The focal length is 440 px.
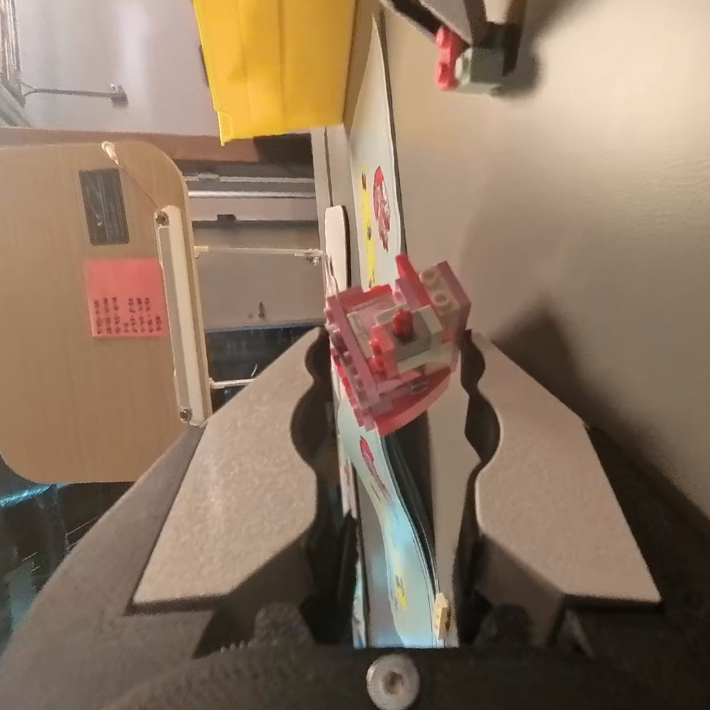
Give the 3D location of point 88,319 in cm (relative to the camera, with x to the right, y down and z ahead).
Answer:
(-26.7, -3.1, 48.8)

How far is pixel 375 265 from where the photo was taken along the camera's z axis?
0.30m

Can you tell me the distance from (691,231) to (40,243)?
560mm

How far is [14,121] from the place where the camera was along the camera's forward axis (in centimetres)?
360.9

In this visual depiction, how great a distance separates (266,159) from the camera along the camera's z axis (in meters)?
2.91

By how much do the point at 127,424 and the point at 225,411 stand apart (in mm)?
449

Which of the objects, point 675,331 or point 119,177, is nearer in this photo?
point 675,331

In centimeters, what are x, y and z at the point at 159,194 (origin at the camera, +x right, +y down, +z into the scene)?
(-18.5, -15.2, 46.5)

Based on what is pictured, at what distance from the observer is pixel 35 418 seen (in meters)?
0.51

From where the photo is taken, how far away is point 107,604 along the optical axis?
0.06m

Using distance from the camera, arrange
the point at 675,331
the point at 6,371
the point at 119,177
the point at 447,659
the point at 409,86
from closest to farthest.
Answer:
the point at 447,659, the point at 675,331, the point at 409,86, the point at 119,177, the point at 6,371

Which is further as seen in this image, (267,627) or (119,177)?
(119,177)

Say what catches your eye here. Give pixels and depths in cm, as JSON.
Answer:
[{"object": "light wooden board", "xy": [60, 310], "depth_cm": 49.1}, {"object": "pink note", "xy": [125, 298], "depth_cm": 48.0}]

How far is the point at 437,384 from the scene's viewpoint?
13.3cm

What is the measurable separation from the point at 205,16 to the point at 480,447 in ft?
1.06

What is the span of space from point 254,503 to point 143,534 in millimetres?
17

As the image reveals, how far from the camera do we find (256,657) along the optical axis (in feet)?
0.17

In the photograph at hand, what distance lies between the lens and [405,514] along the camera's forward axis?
22.9 cm
